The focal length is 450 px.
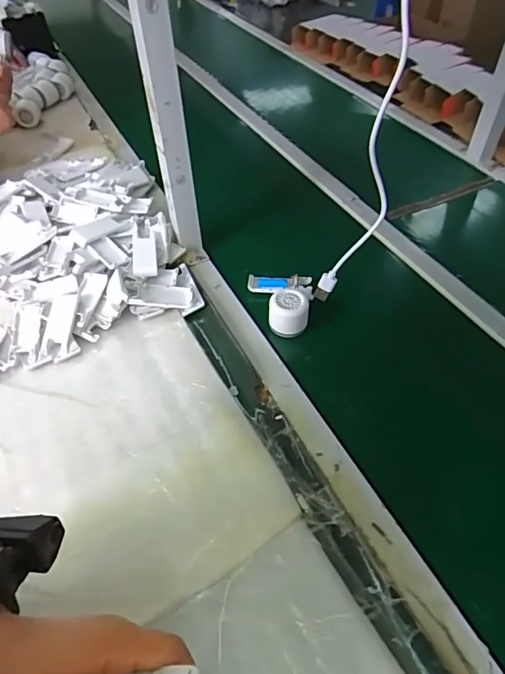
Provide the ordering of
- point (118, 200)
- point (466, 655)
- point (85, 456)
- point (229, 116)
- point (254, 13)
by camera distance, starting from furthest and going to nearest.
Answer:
point (254, 13)
point (229, 116)
point (118, 200)
point (85, 456)
point (466, 655)

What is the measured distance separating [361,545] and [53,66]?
1.36 metres

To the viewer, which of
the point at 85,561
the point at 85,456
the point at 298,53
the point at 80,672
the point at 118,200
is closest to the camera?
the point at 80,672

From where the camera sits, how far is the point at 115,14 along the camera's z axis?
2000 millimetres

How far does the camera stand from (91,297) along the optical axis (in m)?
0.71

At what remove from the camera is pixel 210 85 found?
1.28 metres

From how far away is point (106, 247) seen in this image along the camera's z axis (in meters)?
0.76

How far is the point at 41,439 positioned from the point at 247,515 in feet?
0.92

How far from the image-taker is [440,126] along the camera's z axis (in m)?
1.15

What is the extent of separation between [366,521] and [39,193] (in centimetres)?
81.5

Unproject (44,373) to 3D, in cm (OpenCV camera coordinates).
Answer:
(-29.4, 5.1, 63.5)

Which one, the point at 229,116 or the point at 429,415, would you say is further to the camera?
the point at 229,116

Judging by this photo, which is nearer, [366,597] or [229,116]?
[366,597]

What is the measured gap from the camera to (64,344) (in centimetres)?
65.9

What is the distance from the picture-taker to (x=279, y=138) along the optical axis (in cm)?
112.2

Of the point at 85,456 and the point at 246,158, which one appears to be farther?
the point at 246,158

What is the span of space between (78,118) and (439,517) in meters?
1.25

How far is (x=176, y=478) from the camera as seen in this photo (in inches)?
20.74

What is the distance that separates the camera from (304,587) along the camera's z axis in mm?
457

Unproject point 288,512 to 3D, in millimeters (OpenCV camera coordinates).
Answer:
(40, 193, 496)

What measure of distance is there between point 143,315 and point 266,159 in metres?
0.57

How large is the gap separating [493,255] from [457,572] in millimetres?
729

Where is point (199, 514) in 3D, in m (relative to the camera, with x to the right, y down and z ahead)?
(-0.059, 0.197, 0.499)
